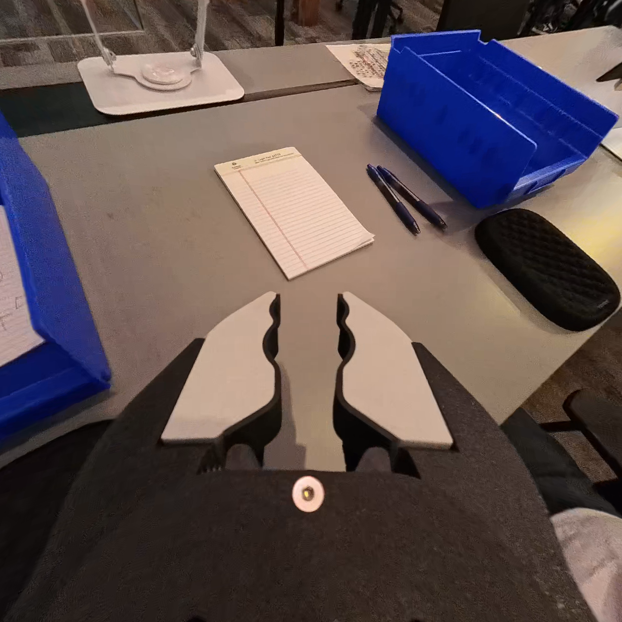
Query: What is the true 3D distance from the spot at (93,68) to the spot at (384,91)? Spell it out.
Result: four hundred seventy-one millimetres
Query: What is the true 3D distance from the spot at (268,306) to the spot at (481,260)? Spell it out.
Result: three hundred forty-eight millimetres
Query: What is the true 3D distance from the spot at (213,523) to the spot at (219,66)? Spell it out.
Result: six hundred fifty-six millimetres
